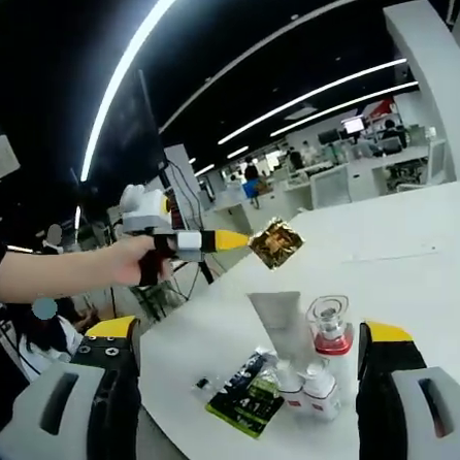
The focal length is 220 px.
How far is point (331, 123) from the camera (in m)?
4.957
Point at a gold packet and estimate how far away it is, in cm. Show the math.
Pixel: (277, 242)
Edge pixels: (259, 257), (290, 228)
Span in pixels = sqrt((290 - 259)^2 + (257 - 228)^2) = 42 px
Actual span ≈ 5.9 cm
Distance = focal length * actual span / span in pixels = 220 * 5.9 / 42 = 30.9 cm
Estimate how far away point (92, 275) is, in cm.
24.2
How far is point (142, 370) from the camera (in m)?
0.387
